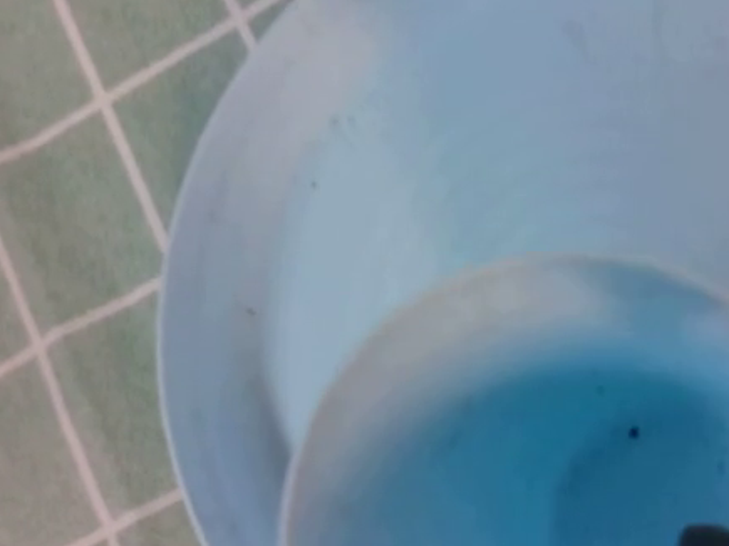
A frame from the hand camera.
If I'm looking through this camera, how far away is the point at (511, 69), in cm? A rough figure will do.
23 centimetres
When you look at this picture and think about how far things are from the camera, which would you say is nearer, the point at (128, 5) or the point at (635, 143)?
the point at (635, 143)
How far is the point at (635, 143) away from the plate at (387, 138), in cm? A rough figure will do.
6 centimetres
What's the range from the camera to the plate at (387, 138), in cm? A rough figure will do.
24 centimetres
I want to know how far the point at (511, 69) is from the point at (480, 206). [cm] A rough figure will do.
3 centimetres
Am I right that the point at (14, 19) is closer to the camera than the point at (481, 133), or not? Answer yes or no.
no
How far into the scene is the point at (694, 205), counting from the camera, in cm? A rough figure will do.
22 centimetres
